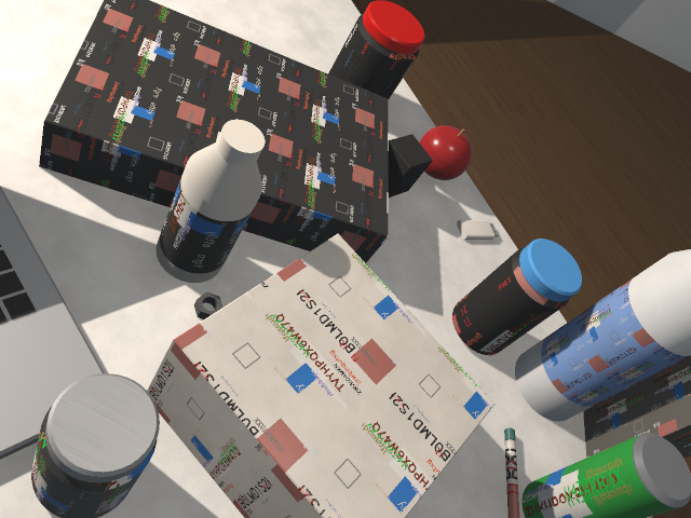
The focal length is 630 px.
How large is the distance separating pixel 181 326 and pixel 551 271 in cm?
30.8

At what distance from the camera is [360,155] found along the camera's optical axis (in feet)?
2.02

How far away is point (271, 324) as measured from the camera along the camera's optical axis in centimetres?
42.4

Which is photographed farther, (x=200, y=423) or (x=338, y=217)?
(x=338, y=217)

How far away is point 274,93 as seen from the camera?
0.61 m

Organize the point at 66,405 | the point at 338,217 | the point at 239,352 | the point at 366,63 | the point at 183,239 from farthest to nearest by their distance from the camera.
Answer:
1. the point at 366,63
2. the point at 338,217
3. the point at 183,239
4. the point at 239,352
5. the point at 66,405

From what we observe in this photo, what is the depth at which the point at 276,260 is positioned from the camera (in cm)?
57.3

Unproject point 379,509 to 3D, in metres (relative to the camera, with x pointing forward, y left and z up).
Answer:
(0.385, -0.021, -0.152)

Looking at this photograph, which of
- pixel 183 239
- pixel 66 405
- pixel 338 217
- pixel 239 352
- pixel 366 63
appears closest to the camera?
pixel 66 405

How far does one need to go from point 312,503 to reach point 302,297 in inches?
5.50

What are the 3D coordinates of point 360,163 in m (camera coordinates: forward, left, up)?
(0.611, -0.014, 0.092)

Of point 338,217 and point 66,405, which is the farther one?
point 338,217

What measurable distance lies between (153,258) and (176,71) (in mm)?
176

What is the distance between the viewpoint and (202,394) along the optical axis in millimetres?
396

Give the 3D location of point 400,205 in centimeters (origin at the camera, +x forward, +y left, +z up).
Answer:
(68.7, -5.9, 5.8)

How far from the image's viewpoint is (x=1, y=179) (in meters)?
0.50

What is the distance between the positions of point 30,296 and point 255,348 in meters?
0.17

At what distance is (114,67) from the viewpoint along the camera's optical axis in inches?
21.29

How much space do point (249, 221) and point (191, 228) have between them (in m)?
0.10

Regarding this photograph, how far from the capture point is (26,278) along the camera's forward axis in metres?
0.45

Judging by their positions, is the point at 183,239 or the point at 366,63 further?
the point at 366,63

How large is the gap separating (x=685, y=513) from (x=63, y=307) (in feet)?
5.72

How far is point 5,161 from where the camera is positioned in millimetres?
510
